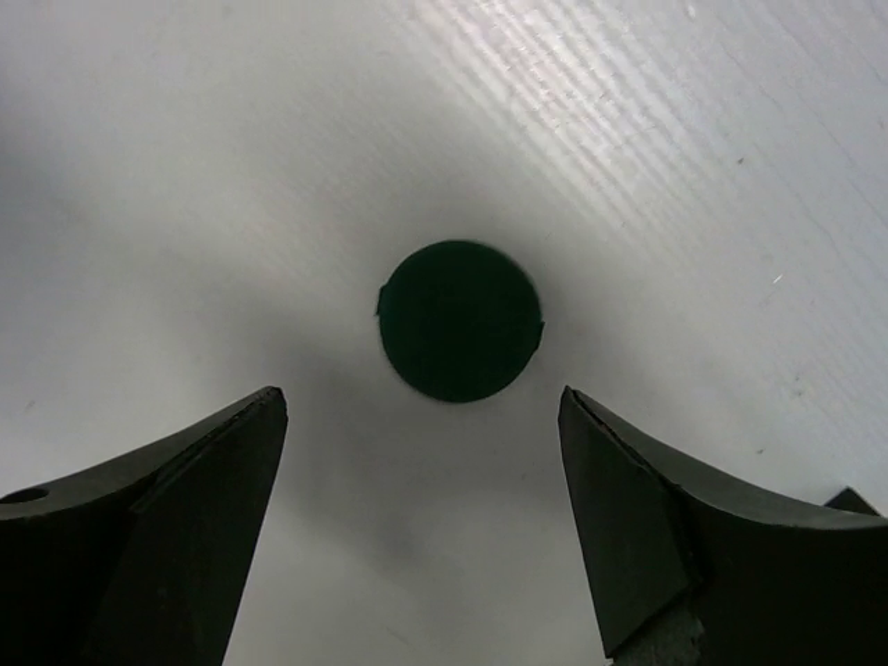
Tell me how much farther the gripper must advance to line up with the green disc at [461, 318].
around 35 mm

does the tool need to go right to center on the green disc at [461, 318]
yes

